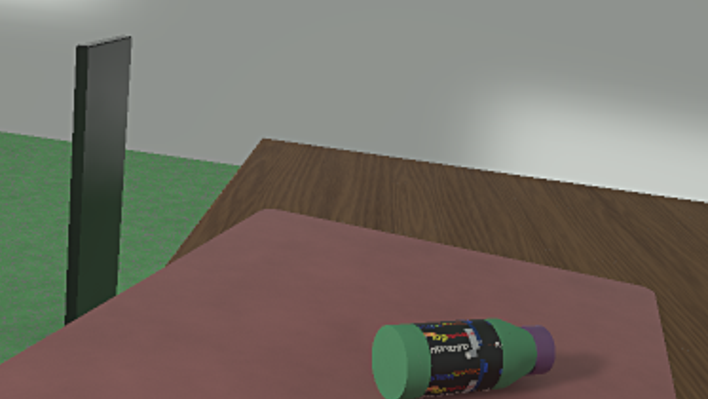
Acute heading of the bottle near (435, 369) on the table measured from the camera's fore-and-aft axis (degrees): 63
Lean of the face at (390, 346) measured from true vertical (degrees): 0
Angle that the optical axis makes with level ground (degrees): 14
